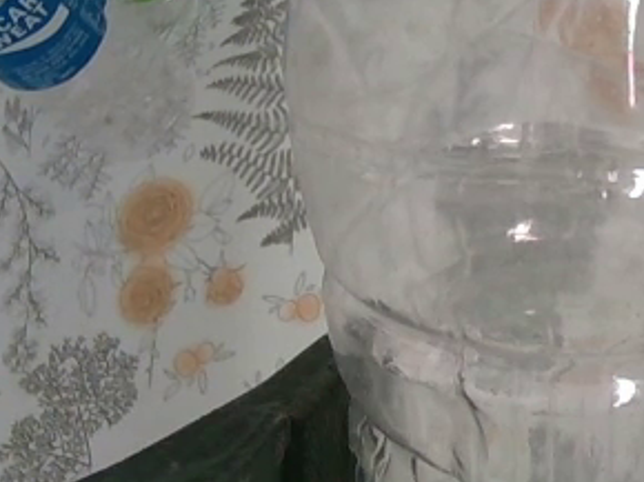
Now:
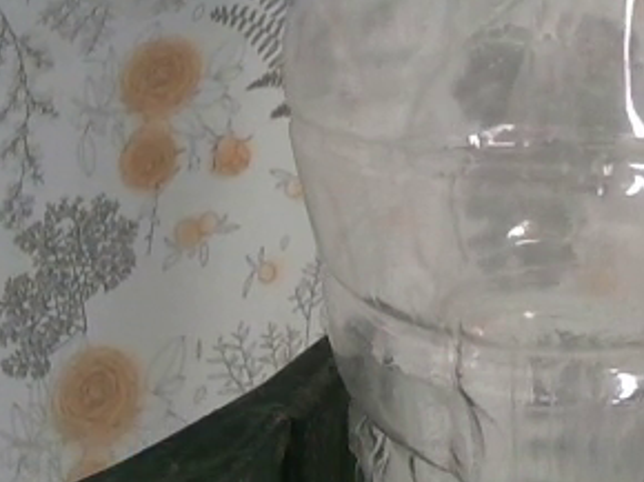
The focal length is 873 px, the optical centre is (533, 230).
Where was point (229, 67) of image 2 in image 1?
[220, 201]
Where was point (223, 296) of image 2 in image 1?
hidden
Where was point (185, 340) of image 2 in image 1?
hidden
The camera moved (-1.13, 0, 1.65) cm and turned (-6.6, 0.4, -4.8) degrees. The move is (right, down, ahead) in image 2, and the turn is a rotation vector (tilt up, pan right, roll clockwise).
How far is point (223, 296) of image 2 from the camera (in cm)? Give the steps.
In image 1: hidden, so can't triangulate
Estimated depth ~ 37.2 cm
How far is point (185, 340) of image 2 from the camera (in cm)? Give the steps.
In image 1: hidden, so can't triangulate
Estimated depth ~ 36.8 cm
